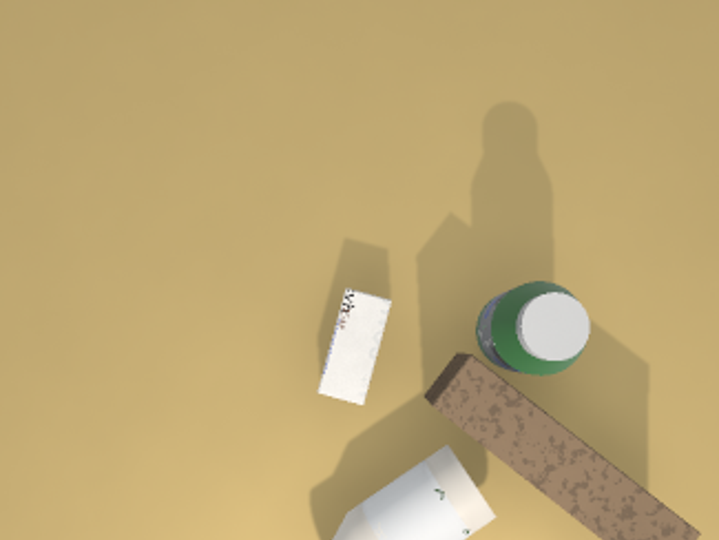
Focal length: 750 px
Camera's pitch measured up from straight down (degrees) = 6
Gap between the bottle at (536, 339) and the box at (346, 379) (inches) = 2.0
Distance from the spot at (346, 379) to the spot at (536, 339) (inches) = 4.5
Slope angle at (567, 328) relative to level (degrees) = 0
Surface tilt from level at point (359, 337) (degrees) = 0
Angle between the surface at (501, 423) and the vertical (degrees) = 90
